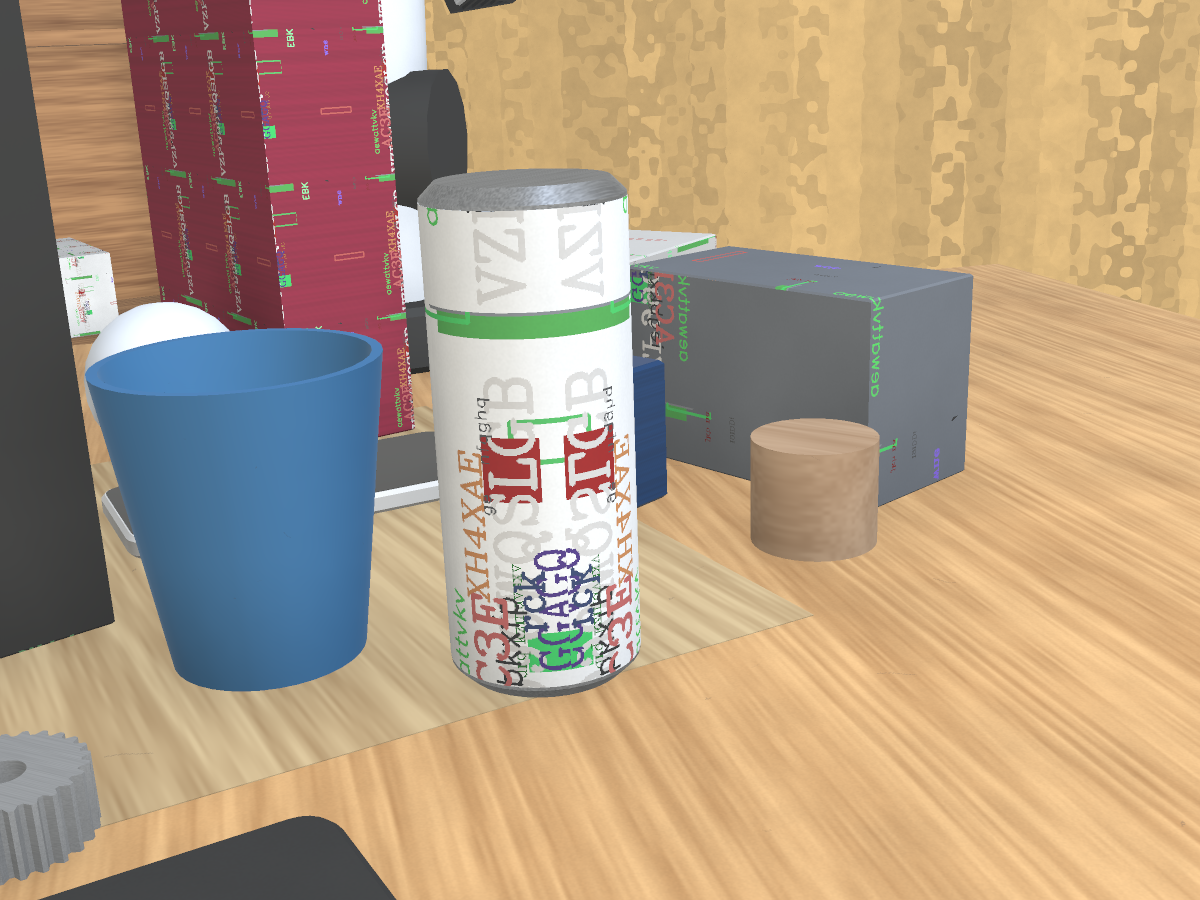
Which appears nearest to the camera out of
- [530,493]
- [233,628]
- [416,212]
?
[530,493]

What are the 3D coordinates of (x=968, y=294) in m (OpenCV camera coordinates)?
(0.137, -0.058, 0.504)

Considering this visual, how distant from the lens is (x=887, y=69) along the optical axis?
10.430 ft

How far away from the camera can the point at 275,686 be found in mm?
369

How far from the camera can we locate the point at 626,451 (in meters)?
0.351

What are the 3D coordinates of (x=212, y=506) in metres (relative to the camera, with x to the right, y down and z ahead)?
(-0.099, 0.014, 0.345)

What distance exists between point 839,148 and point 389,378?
2.832m

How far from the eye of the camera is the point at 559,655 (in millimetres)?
352

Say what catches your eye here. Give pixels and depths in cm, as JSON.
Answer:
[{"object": "can", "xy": [534, 424], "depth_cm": 33.3}, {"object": "box", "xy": [808, 355], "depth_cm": 48.8}]

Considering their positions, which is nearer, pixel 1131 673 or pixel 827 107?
pixel 1131 673

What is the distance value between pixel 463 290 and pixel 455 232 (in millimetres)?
14

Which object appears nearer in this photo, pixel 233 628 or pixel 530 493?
pixel 530 493

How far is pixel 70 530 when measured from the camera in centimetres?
40.0

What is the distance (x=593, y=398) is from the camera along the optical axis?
336 mm

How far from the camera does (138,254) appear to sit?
167.3 centimetres

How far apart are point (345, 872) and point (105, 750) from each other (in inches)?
4.13

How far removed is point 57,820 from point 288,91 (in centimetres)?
33.5

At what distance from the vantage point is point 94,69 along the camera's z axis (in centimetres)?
159.7
